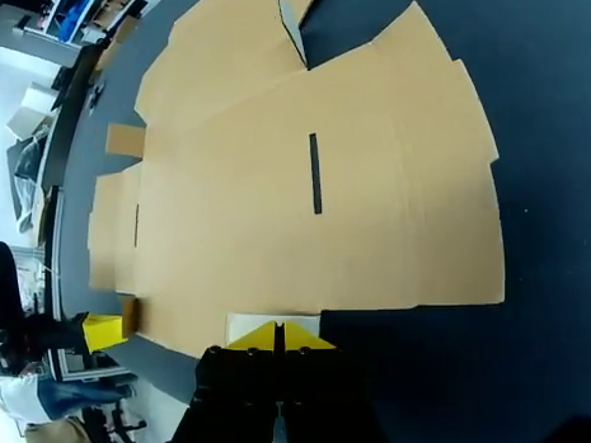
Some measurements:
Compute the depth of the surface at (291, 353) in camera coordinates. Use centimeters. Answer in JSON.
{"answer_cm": 7.6}
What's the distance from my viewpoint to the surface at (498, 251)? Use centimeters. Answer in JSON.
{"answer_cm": 8.5}
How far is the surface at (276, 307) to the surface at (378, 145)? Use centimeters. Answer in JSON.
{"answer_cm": 9.5}
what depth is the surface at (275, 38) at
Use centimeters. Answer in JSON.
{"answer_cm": 16.7}
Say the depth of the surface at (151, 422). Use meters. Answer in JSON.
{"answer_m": 1.444}
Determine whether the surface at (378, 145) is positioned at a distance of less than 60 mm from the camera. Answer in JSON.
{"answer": false}
